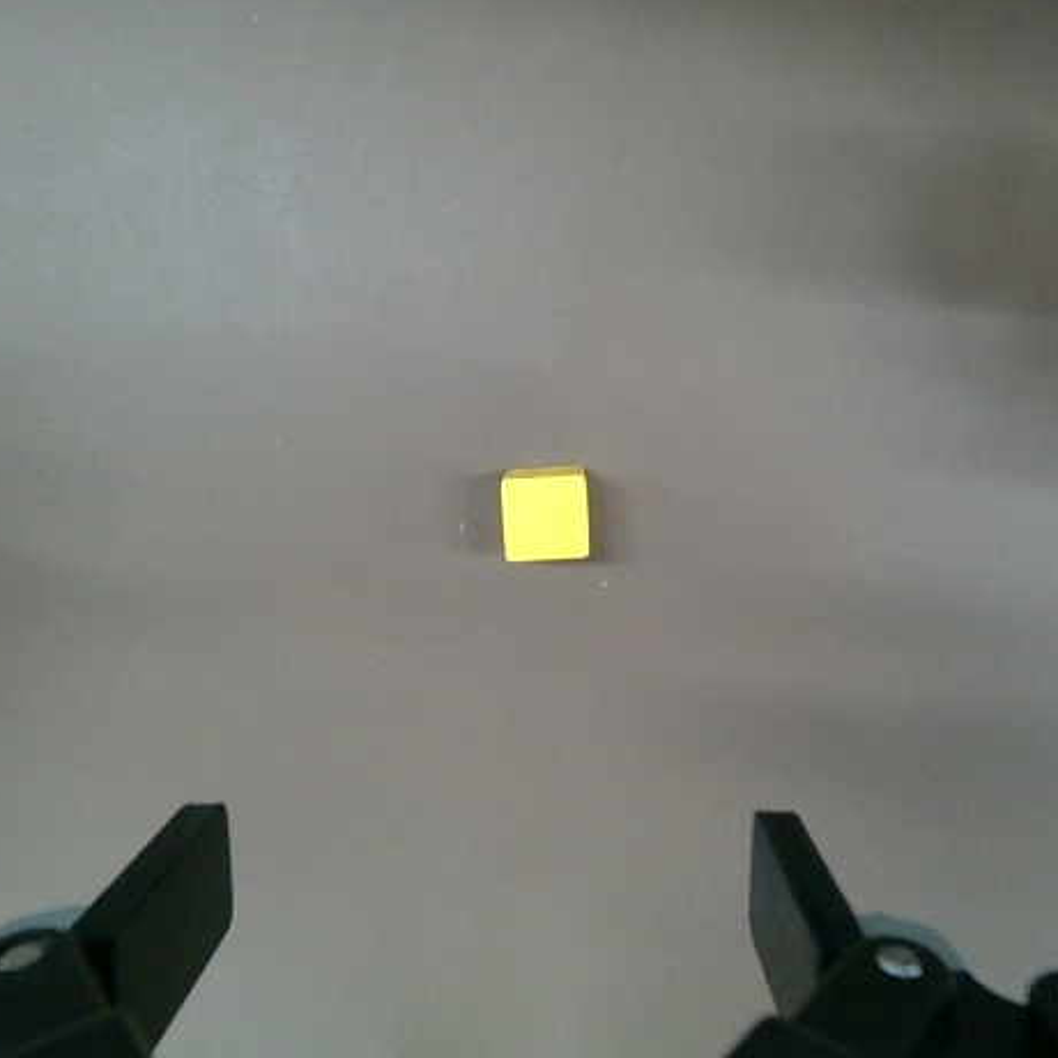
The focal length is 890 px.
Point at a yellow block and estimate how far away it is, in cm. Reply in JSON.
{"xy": [546, 518], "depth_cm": 51.5}
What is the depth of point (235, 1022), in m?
0.633
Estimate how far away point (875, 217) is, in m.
0.524
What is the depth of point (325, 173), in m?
0.540
